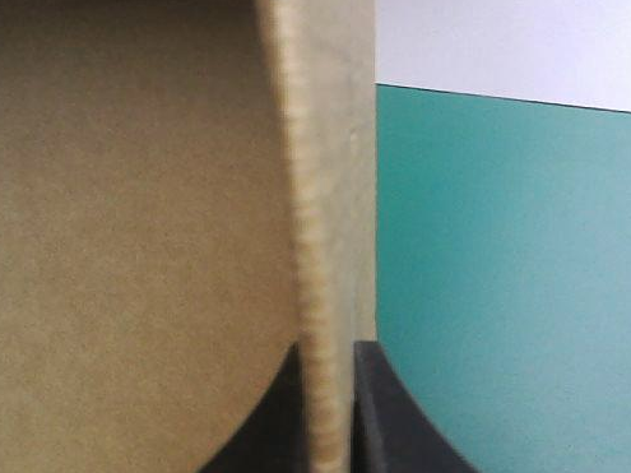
Is point [384, 32] less than 10in out from the lens? Write 1 for yes and 0 for no.
=> 0
Point [464, 101] is how far from point [553, 47], in inches? Roughly is fine.
=> 4in
If you measured straight from point [384, 32] to point [612, 124] with a ruler, what would you get, in inches? Roughly is fine.
=> 9in
